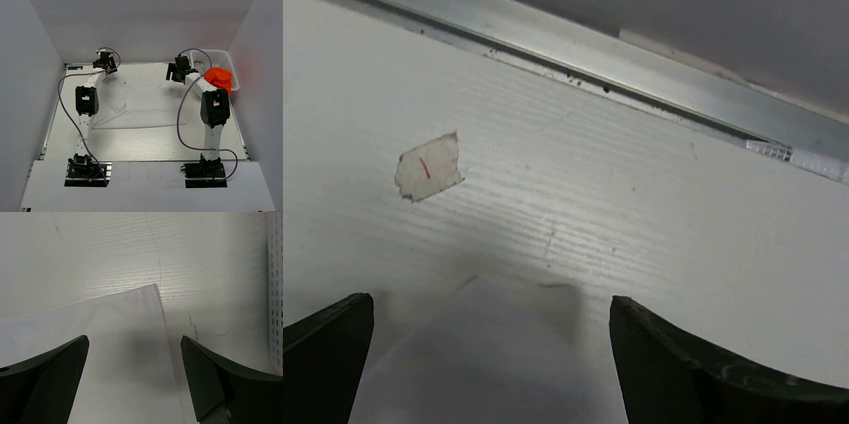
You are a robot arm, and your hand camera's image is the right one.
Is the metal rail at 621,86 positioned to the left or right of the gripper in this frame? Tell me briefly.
Right, no doubt.
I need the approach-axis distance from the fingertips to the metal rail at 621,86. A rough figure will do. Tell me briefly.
Still 82 millimetres.
